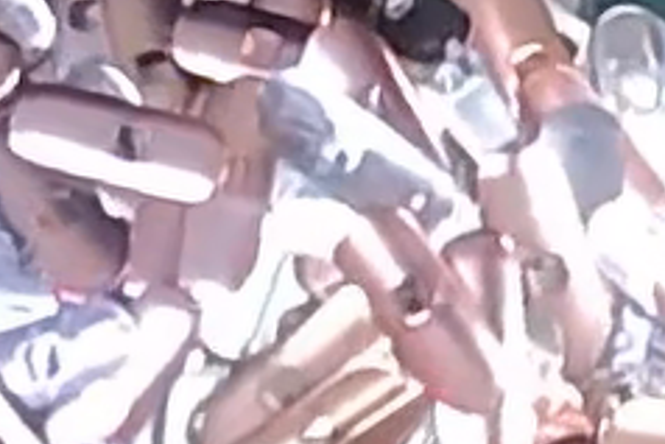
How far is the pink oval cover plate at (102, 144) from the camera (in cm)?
39.7
